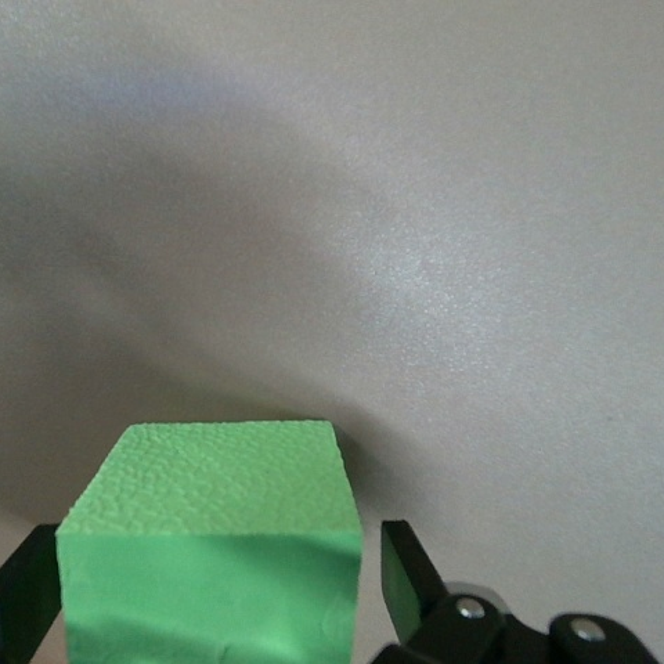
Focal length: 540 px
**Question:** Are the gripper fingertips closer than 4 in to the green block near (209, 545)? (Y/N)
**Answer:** Y.

